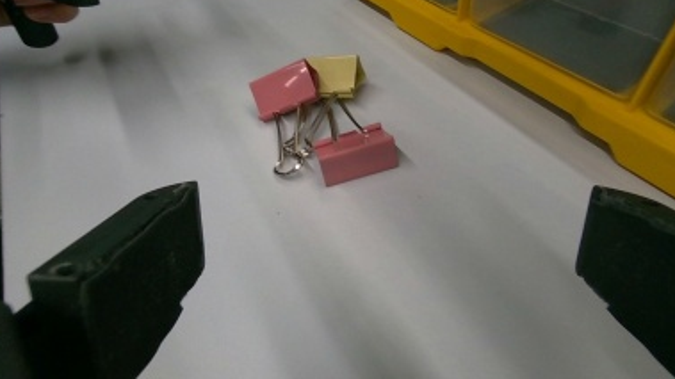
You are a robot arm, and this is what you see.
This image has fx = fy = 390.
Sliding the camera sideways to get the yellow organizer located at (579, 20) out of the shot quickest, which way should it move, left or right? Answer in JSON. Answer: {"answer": "left"}
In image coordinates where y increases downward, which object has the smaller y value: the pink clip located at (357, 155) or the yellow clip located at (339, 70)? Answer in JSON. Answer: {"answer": "the yellow clip"}
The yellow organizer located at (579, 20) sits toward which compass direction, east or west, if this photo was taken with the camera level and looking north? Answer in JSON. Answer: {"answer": "east"}
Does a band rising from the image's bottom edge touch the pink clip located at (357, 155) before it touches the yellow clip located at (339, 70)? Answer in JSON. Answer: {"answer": "yes"}
